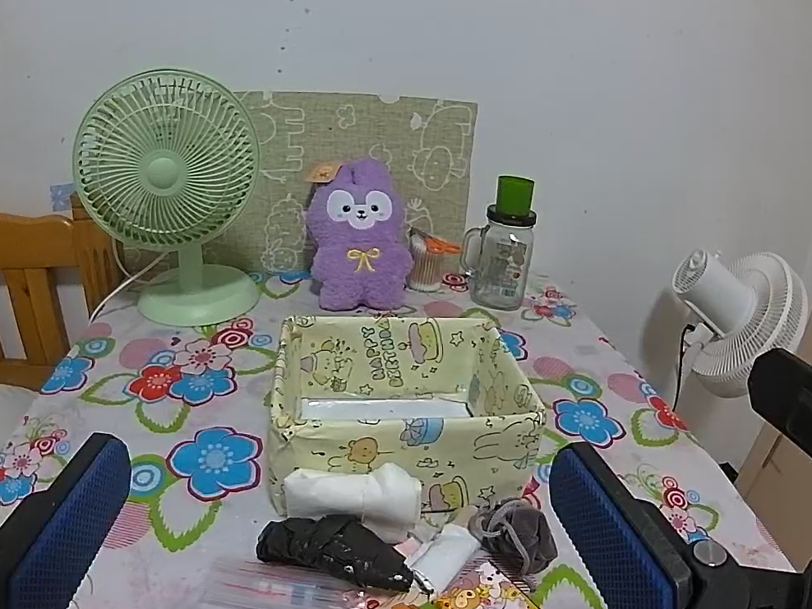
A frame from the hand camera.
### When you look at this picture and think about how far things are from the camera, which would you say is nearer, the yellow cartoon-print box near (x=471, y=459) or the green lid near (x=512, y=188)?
yellow cartoon-print box

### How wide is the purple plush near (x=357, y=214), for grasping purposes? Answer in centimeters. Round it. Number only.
12

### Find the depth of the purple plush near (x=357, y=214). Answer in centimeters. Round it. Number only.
70

